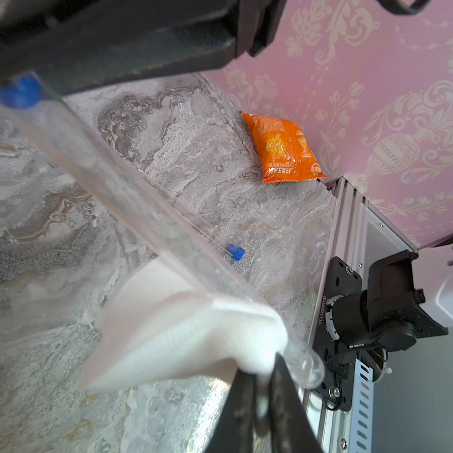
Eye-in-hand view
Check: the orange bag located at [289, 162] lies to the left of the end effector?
No

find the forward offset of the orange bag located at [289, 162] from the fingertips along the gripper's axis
Approx. 35.4cm

